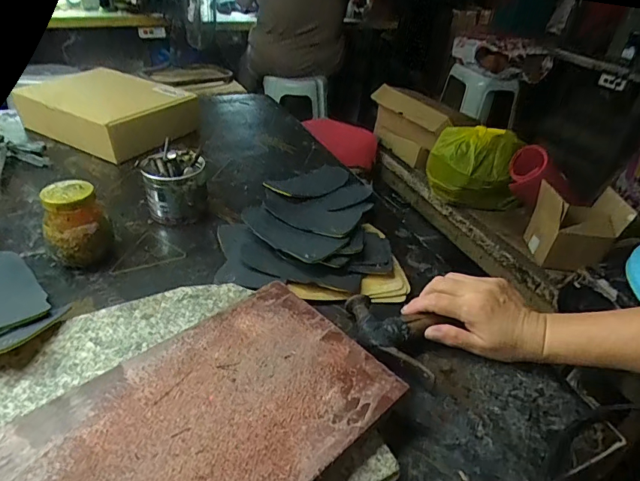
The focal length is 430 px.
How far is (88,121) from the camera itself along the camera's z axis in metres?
0.72

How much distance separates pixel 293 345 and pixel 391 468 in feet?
0.42

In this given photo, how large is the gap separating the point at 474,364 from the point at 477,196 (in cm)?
78.6

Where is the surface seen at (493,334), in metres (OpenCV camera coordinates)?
(0.171, 0.093, 0.421)

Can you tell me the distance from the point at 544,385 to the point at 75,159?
2.537 feet

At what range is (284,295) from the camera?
44.4 centimetres

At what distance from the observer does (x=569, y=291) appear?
0.72 metres

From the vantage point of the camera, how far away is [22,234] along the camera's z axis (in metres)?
0.56

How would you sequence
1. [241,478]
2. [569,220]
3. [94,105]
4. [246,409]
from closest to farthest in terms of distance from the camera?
1. [241,478]
2. [246,409]
3. [94,105]
4. [569,220]

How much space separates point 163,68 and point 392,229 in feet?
6.22

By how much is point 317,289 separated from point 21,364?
0.961ft

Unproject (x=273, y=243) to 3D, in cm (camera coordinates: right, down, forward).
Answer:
(-5.8, 0.4, 53.9)

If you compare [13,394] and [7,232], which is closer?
[13,394]

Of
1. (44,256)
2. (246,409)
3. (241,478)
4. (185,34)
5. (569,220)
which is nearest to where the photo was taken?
(241,478)

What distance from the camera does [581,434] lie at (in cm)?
38.0

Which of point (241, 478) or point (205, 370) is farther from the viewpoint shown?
point (205, 370)

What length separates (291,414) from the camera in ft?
1.11

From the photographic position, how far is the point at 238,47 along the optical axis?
2037 millimetres

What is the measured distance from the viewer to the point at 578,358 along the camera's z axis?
40.2cm

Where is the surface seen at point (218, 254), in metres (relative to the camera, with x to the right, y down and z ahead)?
(-0.130, 0.018, 0.552)

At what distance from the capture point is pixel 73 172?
0.72 m

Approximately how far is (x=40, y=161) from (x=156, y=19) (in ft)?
4.69

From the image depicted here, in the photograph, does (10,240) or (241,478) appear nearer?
(241,478)
